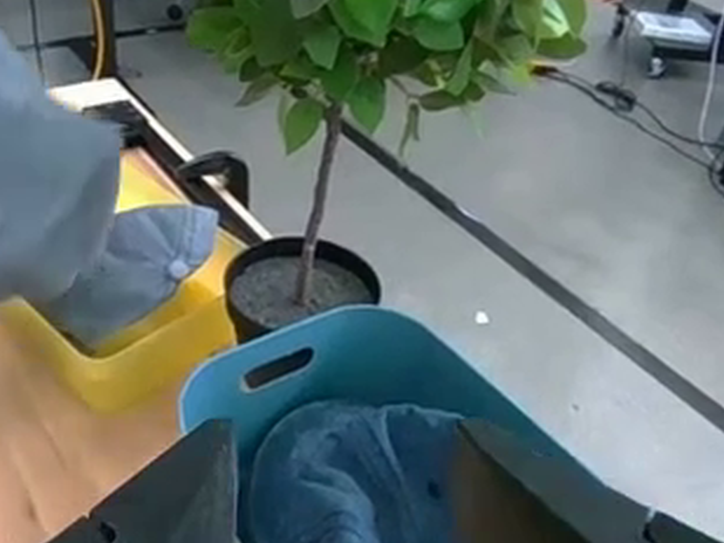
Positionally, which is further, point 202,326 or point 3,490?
point 202,326

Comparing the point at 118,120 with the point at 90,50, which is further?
the point at 90,50

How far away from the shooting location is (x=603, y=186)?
2821 millimetres

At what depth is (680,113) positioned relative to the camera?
339.2 cm

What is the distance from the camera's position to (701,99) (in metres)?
3.532

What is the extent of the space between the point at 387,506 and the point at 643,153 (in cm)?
290.4

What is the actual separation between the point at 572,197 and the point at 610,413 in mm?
1023

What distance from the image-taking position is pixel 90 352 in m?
0.595

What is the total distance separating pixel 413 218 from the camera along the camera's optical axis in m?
2.474

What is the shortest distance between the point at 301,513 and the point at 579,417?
1.570m

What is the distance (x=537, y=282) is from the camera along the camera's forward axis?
2.283 m

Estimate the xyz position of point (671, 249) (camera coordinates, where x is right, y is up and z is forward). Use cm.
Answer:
(96.8, 6.6, 252.5)

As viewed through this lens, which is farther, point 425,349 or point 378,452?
point 425,349

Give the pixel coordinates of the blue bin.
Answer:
(317, 401)

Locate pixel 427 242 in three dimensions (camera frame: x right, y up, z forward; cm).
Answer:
(19.4, 8.7, 238.5)

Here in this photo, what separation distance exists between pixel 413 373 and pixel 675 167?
275.5cm

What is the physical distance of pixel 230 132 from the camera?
2.763 metres

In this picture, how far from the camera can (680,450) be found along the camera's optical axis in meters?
1.823
